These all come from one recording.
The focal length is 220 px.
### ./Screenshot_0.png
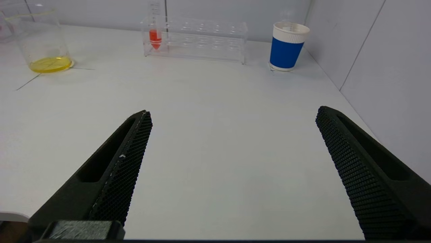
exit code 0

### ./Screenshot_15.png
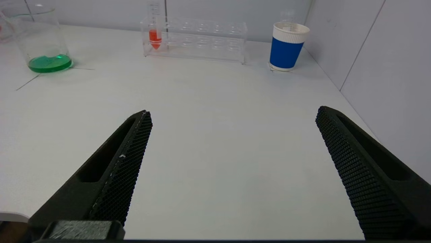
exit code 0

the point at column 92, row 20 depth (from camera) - 645 mm.
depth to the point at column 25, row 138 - 286 mm.
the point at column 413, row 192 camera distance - 68 mm.
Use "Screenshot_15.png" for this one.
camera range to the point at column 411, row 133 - 289 mm.
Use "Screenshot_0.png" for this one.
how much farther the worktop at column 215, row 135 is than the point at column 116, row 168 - 234 mm.
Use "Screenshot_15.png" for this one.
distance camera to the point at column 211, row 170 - 268 mm.
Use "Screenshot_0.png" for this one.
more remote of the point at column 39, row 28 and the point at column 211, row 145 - The point at column 39, row 28.
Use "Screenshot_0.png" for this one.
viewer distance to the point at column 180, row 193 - 240 mm.
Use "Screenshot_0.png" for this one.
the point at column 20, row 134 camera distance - 290 mm.
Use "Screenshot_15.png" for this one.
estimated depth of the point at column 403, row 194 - 67 mm.
